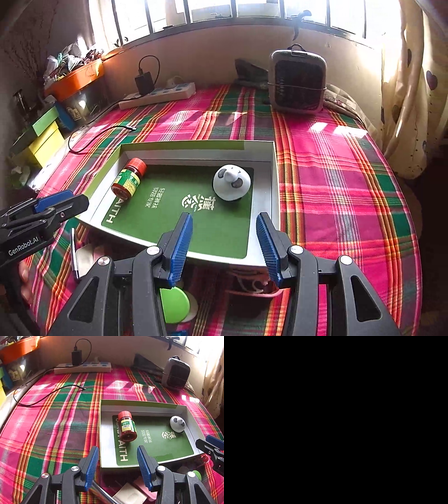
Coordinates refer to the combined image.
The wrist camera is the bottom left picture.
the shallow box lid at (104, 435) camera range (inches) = 8
